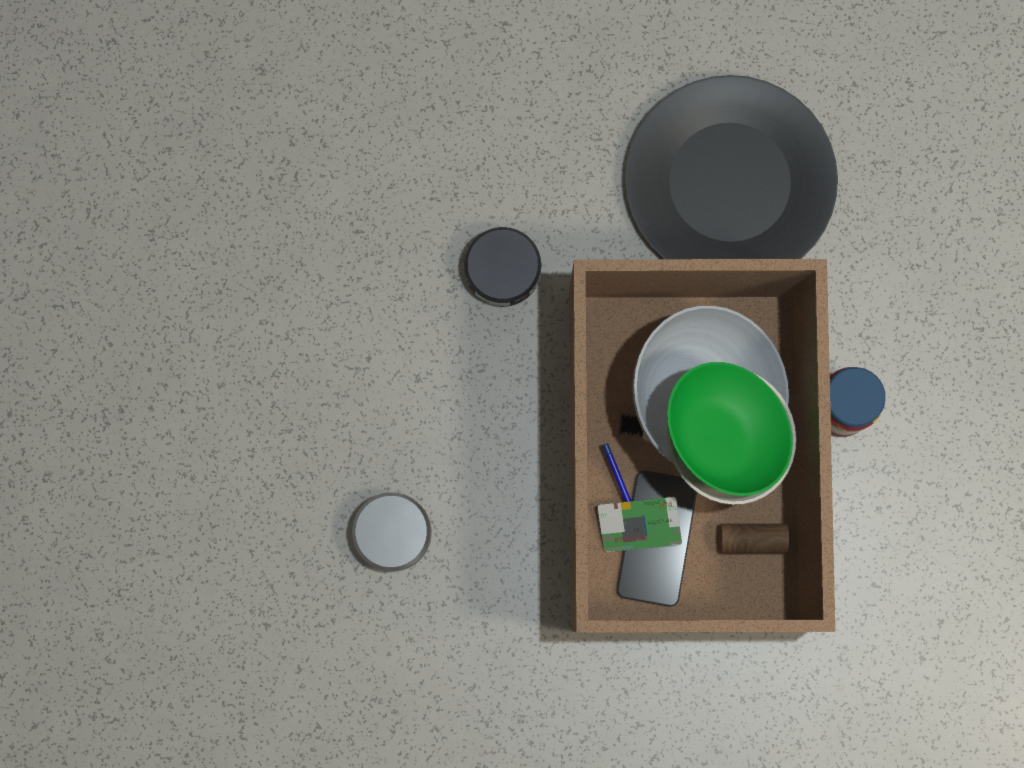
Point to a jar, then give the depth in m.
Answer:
[854, 400], 2.032 m

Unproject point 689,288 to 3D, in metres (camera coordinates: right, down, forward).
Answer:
(0.192, -0.103, 2.087)

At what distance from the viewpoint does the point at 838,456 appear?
2127 mm

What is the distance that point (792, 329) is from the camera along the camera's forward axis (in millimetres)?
2141

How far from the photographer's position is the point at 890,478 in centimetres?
212.4

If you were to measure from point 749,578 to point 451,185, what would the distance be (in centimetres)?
54.8

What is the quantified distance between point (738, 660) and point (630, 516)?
197 mm

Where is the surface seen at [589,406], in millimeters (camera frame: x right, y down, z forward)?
(86, 25, 2131)

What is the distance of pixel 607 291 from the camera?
6.907ft

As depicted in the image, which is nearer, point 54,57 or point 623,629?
point 623,629

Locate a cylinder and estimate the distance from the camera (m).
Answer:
(754,538), 2.081 m

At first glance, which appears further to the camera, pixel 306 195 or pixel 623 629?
pixel 306 195

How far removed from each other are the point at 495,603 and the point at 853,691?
15.77 inches

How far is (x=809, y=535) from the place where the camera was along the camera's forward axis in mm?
2027

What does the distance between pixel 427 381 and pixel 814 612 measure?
49.3 centimetres

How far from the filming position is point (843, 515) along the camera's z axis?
2119 mm

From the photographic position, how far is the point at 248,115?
7.135 feet

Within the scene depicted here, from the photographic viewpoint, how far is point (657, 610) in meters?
2.104
